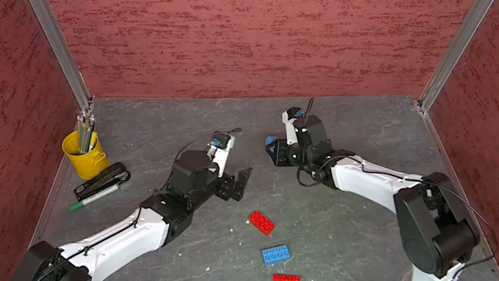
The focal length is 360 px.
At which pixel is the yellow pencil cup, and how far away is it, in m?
(88, 164), 0.978 m
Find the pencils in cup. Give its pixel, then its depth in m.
(86, 128), 0.944 m
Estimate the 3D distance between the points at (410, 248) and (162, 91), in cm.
93.7
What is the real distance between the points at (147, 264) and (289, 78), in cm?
71.6
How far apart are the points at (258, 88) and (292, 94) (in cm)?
12.2
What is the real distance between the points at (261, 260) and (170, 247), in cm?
23.2
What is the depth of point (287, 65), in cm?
114.4
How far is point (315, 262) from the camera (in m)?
0.883
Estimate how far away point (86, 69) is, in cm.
117.3
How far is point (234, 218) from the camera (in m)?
0.959
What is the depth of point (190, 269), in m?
0.871
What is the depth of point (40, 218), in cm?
100.9
